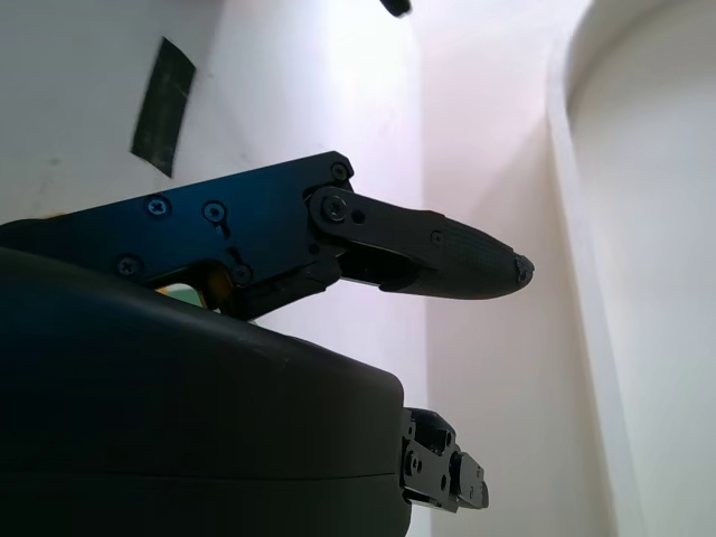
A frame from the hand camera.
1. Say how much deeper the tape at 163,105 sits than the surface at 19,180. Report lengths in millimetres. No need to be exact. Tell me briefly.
Roughly 79 mm.
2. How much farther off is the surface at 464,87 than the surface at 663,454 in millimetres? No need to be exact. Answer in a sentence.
It's 319 mm farther away.
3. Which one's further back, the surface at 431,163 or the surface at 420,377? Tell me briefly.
the surface at 431,163
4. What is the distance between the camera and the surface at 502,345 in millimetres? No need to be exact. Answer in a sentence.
The depth is 717 mm.
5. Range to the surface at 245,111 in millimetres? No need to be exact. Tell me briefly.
336 mm from the camera.
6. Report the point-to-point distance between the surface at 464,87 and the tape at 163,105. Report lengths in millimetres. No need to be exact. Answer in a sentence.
It's about 791 mm.
